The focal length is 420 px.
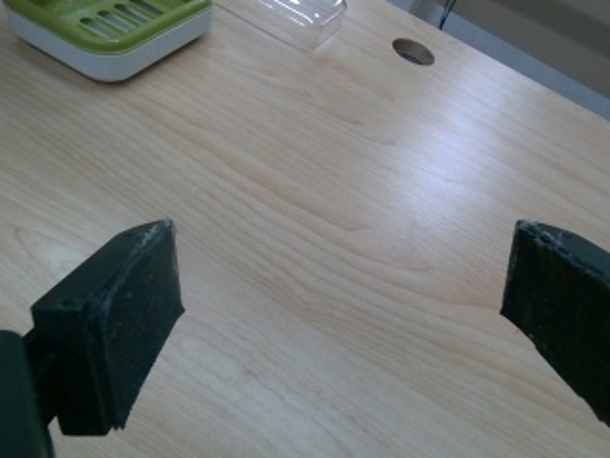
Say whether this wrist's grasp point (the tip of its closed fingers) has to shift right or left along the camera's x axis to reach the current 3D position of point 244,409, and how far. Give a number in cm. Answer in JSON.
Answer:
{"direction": "left", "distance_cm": 4.1}

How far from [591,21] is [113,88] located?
4.733ft

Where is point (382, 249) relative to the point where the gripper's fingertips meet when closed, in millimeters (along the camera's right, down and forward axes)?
(39, 7, 161)

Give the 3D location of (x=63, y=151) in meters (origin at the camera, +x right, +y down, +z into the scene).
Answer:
(-0.145, -0.047, 0.253)

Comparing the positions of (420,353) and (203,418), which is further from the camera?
(420,353)

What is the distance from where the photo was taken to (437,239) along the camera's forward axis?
29.1 cm

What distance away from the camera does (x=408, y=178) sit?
0.322 meters

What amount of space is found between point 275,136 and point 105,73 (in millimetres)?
122

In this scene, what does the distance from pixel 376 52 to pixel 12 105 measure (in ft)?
1.050

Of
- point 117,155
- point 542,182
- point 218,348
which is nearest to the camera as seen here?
point 218,348

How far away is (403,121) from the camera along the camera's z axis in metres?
0.364

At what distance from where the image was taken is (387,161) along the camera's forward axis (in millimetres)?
328

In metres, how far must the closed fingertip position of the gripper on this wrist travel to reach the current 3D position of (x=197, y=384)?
0.127

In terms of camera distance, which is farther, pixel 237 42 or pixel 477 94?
pixel 477 94

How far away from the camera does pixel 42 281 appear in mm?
206

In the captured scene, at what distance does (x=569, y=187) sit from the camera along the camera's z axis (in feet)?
1.196

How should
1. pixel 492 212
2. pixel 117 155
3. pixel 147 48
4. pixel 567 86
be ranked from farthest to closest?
1. pixel 567 86
2. pixel 492 212
3. pixel 147 48
4. pixel 117 155

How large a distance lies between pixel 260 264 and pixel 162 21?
19.1 cm

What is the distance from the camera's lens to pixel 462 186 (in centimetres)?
33.2

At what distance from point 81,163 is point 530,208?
13.08 inches

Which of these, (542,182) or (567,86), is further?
(567,86)

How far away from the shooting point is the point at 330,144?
0.323m

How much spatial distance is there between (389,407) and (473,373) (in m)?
0.058

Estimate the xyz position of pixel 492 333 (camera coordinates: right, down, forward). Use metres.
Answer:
(0.117, 0.065, 0.253)

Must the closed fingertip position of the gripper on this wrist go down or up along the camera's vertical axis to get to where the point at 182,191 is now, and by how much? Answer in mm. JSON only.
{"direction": "up", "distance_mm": 30}

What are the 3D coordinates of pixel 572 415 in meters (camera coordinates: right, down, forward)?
(0.154, 0.107, 0.231)

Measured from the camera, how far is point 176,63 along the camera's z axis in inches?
12.96
